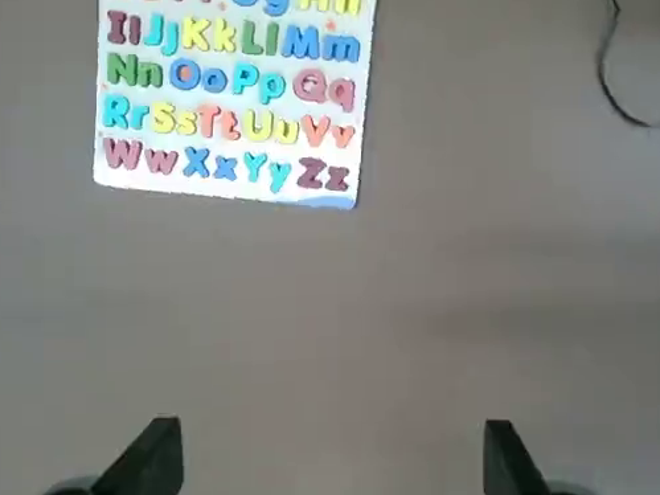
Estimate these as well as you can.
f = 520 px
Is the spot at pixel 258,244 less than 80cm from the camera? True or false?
True
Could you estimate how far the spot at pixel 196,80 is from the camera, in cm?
Maybe 57.4cm.
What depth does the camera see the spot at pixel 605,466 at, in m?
Somewhere near 0.562m.
